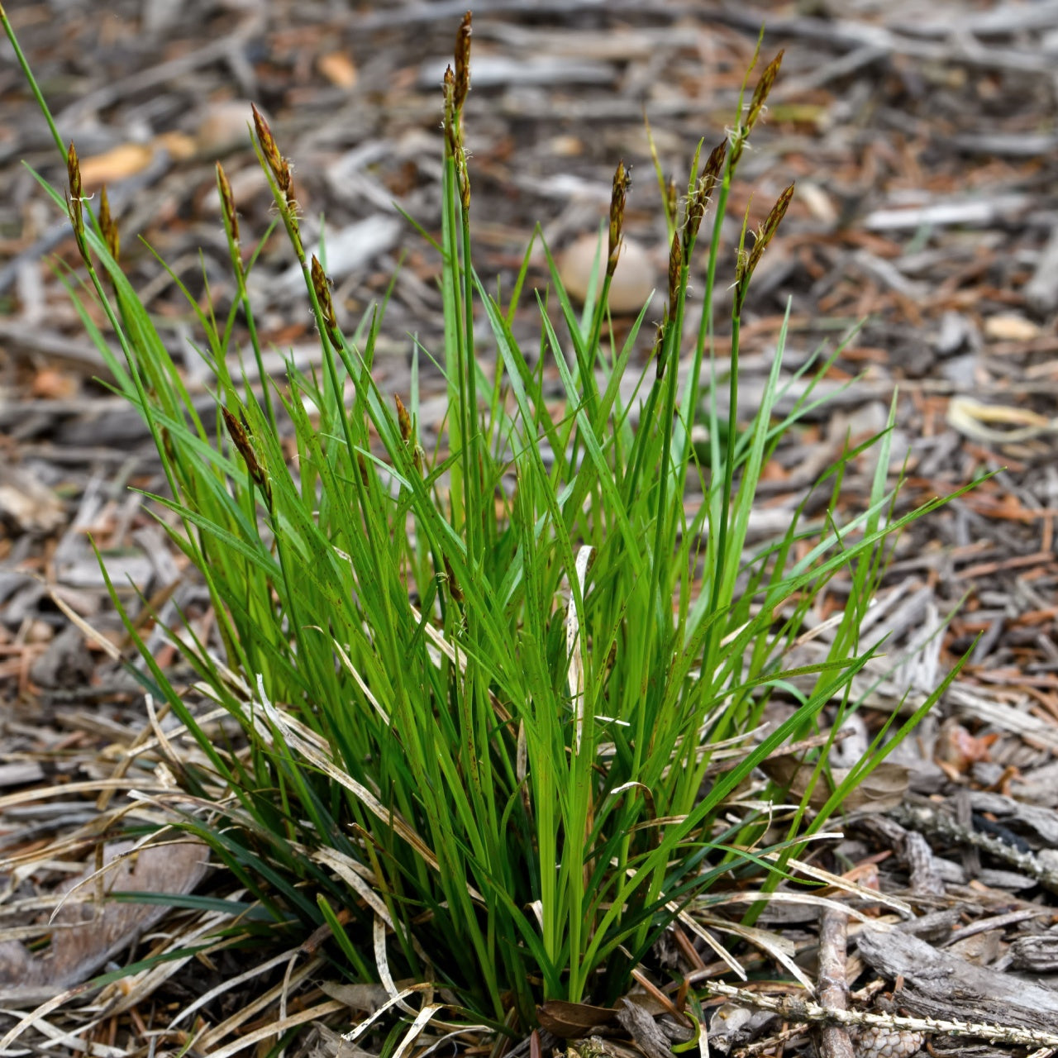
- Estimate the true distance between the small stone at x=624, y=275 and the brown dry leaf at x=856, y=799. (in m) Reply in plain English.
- Somewhere around 0.305 meters.
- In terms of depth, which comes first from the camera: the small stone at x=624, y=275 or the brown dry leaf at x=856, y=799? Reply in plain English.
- Going with the brown dry leaf.
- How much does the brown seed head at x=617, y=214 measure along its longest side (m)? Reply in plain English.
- I'd guess 0.023 meters.
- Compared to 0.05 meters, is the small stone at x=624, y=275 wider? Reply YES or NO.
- NO
